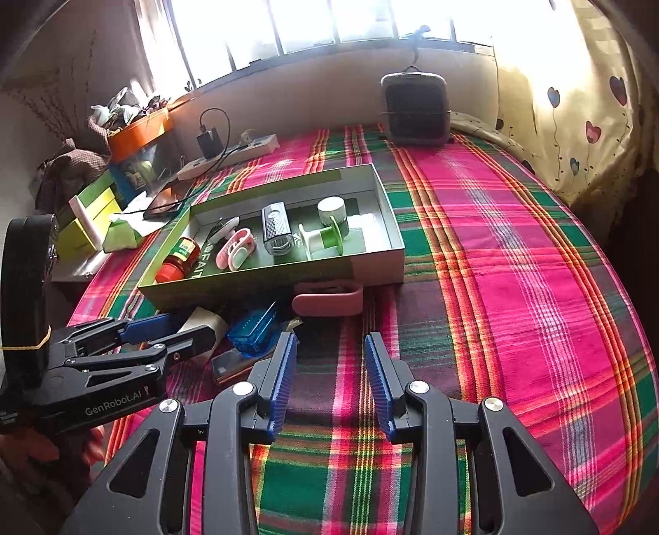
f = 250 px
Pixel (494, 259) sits 18.1 cm from the camera.
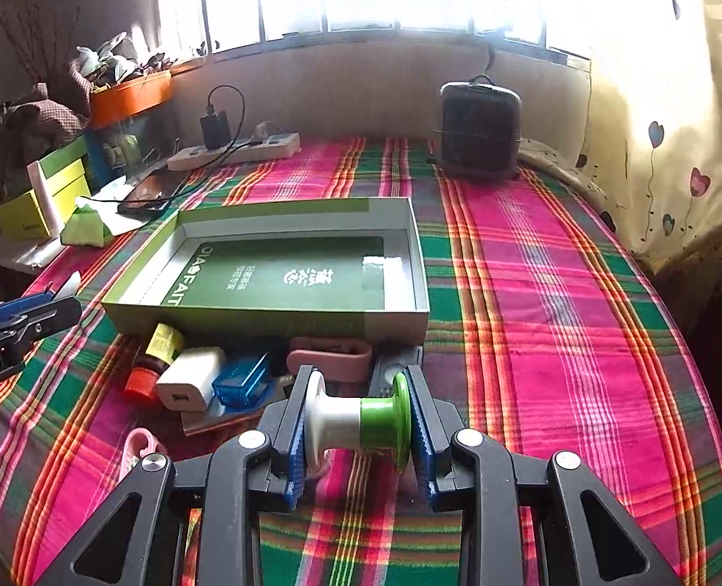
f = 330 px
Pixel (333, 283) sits 25.5 cm from the camera.
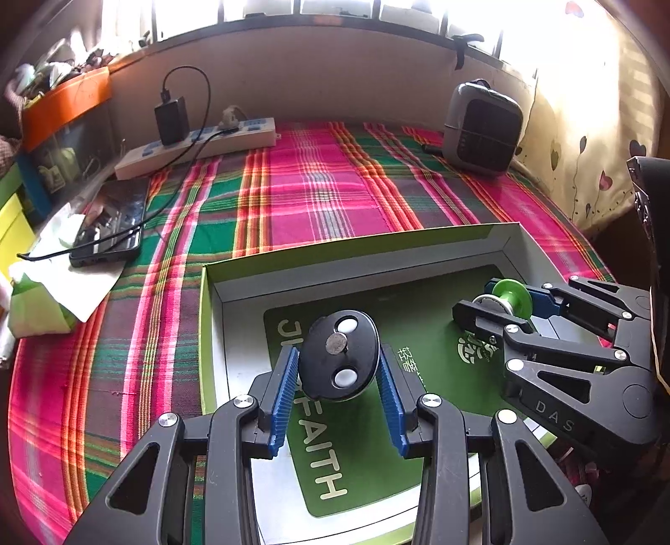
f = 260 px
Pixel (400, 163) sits 28.8 cm from the camera.
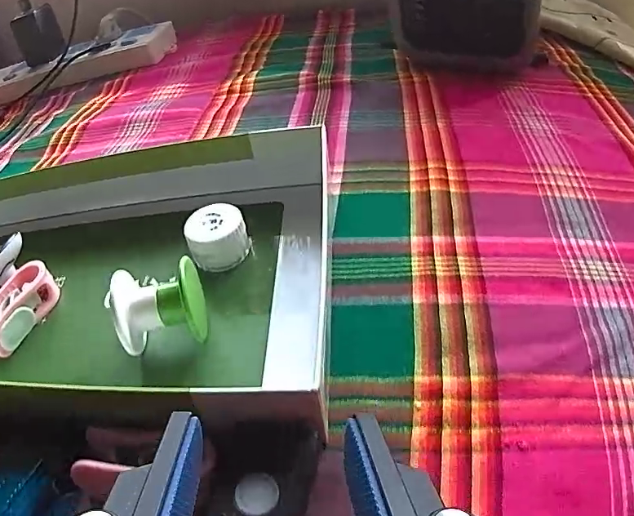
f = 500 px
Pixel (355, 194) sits 25.4 cm from the camera.
